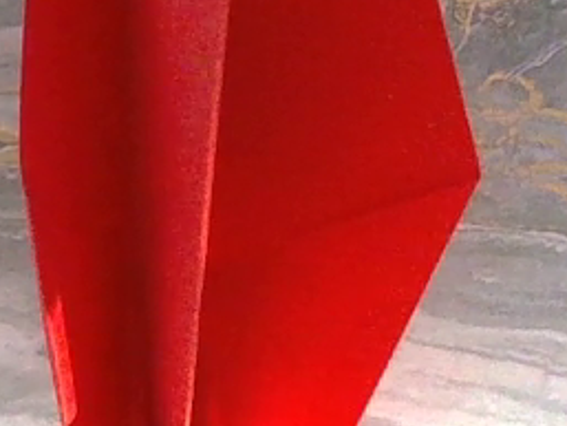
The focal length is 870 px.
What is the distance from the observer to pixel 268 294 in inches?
5.37

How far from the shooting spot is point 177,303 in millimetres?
127

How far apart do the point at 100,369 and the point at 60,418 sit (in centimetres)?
1.9

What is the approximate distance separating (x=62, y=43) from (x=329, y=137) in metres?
0.04

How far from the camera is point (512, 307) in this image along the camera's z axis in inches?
5.69

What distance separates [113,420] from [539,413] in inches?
2.76

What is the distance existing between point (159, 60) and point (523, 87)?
5.6cm

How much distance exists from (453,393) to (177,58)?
0.07 metres

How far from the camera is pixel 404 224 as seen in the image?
13.9 cm

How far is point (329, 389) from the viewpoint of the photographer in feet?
0.46

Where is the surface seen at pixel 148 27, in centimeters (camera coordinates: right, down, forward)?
(-2.0, -2.8, 12.8)

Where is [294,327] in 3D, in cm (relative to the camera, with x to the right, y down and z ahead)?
(0.1, 1.8, 13.8)

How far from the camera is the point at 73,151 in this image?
130mm

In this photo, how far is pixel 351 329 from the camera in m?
0.14

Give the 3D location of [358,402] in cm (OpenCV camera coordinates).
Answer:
(1.2, 3.1, 14.3)

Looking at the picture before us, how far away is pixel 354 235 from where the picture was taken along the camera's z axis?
0.14m

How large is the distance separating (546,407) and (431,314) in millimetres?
25

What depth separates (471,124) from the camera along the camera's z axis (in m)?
0.14
